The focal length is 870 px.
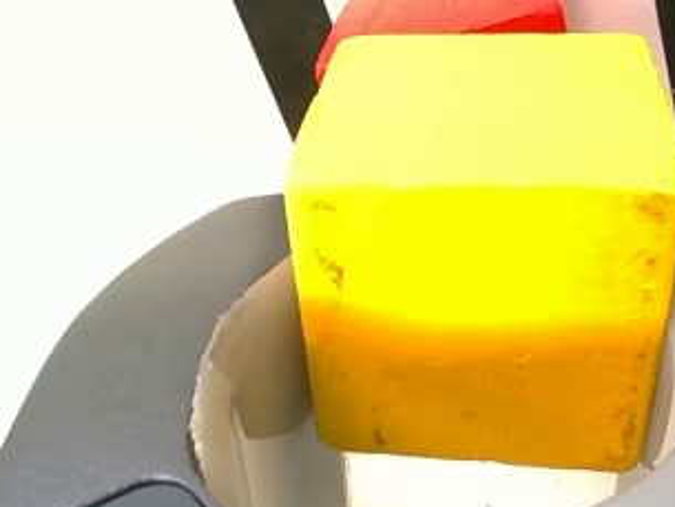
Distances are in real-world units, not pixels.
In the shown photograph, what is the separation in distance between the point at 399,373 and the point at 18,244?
153 mm

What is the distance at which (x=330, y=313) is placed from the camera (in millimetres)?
97

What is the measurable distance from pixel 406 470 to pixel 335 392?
0.497 feet

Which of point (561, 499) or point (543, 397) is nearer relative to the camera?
point (543, 397)

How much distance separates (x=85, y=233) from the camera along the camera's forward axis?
21.7cm

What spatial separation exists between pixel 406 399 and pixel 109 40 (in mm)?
123

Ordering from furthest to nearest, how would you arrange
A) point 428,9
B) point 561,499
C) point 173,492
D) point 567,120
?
point 561,499 → point 428,9 → point 567,120 → point 173,492

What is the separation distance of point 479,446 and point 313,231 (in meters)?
0.03

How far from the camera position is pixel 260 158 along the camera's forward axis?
7.82 inches

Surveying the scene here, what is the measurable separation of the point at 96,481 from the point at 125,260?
0.491ft

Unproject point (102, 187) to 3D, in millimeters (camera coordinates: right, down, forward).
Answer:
(-57, -16, 209)

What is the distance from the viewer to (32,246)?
22.1 cm

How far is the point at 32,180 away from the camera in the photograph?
0.21m

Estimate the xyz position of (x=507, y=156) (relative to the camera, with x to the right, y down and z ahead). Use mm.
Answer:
(17, -10, 89)

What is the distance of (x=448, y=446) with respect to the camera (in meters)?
0.10

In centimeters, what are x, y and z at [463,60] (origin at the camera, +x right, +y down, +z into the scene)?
(1.6, -2.4, 10.9)

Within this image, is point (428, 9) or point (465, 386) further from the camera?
point (428, 9)

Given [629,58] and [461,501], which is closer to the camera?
[629,58]

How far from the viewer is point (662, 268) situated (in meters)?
0.09

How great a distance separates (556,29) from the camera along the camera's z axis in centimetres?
13.9

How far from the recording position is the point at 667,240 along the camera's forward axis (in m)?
0.09

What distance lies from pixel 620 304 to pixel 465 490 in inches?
6.61

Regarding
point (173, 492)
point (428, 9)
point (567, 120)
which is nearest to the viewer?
point (173, 492)
